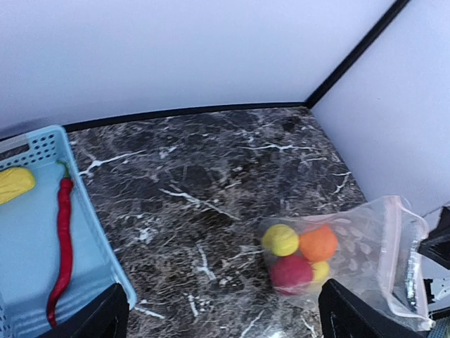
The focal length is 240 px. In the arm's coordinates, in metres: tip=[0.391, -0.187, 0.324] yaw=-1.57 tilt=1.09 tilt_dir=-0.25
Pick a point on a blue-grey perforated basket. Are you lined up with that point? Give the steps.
Blue-grey perforated basket: at (29, 235)
Where the gripper would land, going straight down: (141, 309)
Error right in the picture ~ -0.200 m
Error up in the picture ~ 0.077 m
Picture right, in the arm's axes = (cos(yaw), sin(yaw)) = (cos(-1.57), sin(-1.57)) = (0.001, -1.000)
Picture up, in the arm's axes = (-sin(yaw), cos(yaw)) = (1.000, 0.001)
Move = error right * picture right + error up * picture up = -0.200 * (0.001, -1.000) + 0.077 * (1.000, 0.001) = (0.077, 0.200) m
New position = tip + move = (0.391, -0.187) + (0.077, 0.200) = (0.468, 0.013) m
Length of the move = sqrt(0.077**2 + 0.200**2) = 0.214 m
Lined up (within 0.02 m)? 0.214 >= 0.02, so no
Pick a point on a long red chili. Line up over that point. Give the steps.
Long red chili: at (66, 184)
Where the gripper would land, going straight down: (141, 309)
Error right in the picture ~ -0.155 m
Error up in the picture ~ 0.172 m
Picture right, in the arm's axes = (cos(yaw), sin(yaw)) = (cos(-1.57), sin(-1.57)) = (0.001, -1.000)
Picture up, in the arm's axes = (-sin(yaw), cos(yaw)) = (1.000, 0.001)
Move = error right * picture right + error up * picture up = -0.155 * (0.001, -1.000) + 0.172 * (1.000, 0.001) = (0.172, 0.155) m
New position = tip + move = (0.391, -0.187) + (0.172, 0.155) = (0.563, -0.032) m
Length of the move = sqrt(0.172**2 + 0.155**2) = 0.232 m
Lined up before the move (within 0.02 m)? 0.232 >= 0.02, so no
